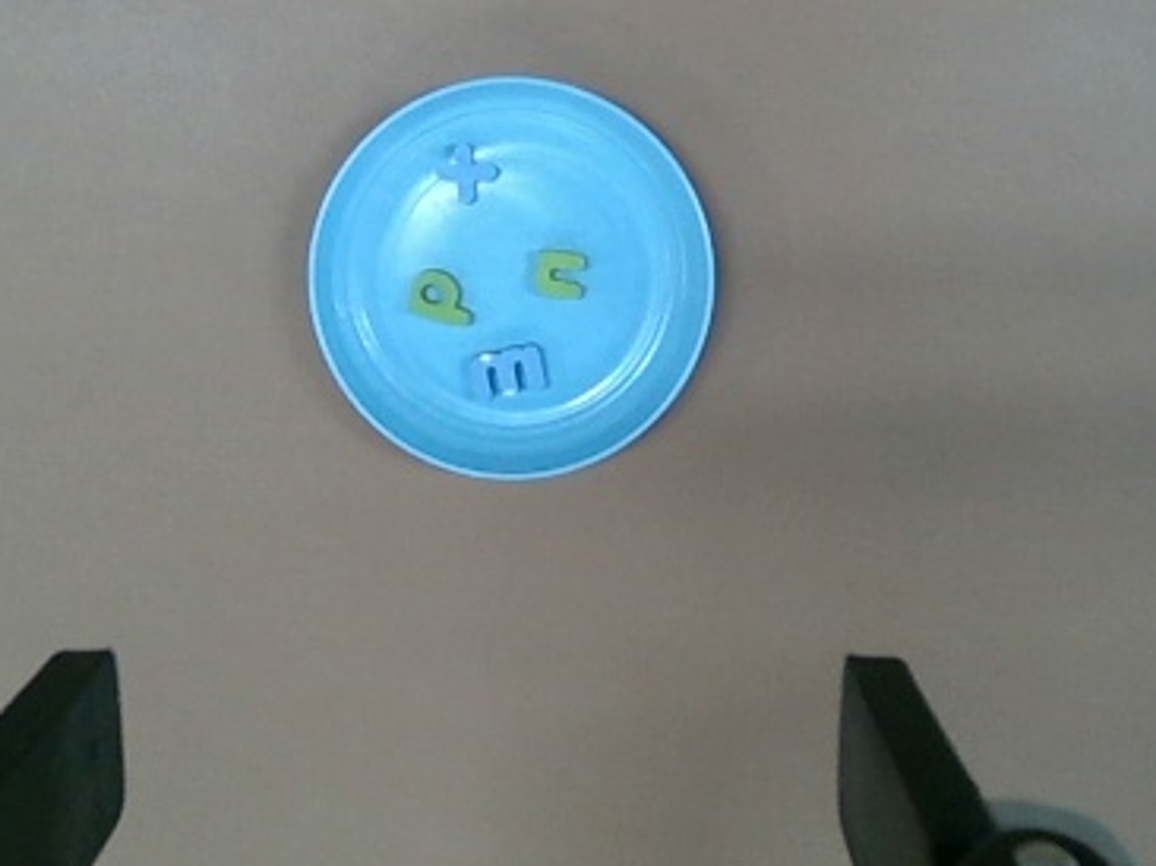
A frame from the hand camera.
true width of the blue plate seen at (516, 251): 19.8 centimetres
